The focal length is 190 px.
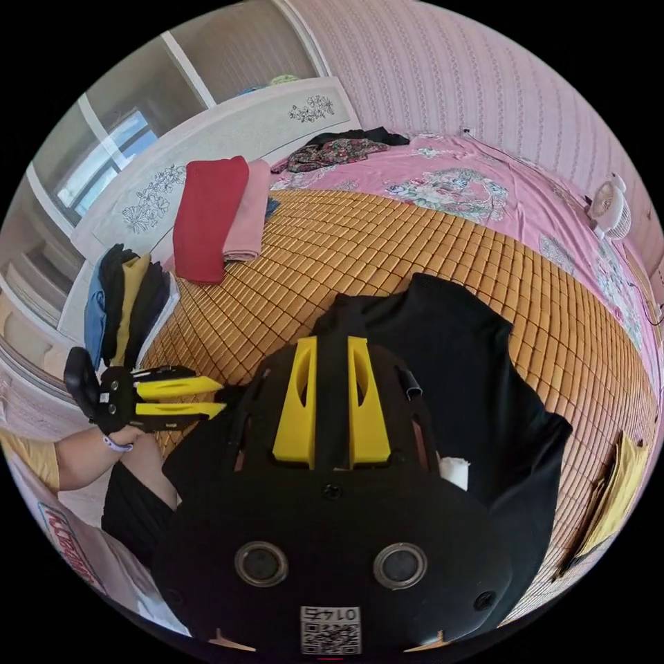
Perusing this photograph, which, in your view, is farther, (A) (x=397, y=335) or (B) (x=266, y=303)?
(B) (x=266, y=303)

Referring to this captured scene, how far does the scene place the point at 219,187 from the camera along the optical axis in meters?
0.322

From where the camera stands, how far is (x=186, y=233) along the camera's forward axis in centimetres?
34.6

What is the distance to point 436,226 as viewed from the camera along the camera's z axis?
32.0 centimetres

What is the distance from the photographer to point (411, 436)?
0.062 metres

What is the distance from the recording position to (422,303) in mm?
249

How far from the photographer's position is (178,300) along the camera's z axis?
1.475ft

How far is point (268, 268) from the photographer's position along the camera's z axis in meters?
0.382

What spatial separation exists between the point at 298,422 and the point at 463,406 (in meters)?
0.205

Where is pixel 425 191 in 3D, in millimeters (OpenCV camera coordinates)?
(238, -381, 385)

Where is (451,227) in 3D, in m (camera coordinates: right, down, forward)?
(0.237, -0.224, 0.309)

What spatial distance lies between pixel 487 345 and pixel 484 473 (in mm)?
156

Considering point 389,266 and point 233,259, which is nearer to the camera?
point 389,266

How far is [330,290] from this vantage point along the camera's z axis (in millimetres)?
313

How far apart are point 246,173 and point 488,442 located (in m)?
0.674

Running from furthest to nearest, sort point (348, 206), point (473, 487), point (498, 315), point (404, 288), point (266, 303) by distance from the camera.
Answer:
1. point (348, 206)
2. point (266, 303)
3. point (404, 288)
4. point (498, 315)
5. point (473, 487)

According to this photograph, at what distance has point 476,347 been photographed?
0.206 m

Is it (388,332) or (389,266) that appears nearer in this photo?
(388,332)

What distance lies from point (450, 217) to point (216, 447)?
60.9 centimetres

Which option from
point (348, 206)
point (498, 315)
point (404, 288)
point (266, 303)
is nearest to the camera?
point (498, 315)

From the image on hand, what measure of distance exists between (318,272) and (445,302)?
8.57 inches

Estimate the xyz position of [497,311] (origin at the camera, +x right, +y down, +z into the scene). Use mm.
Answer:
(239, -39, 220)

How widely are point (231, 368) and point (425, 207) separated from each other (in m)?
0.523
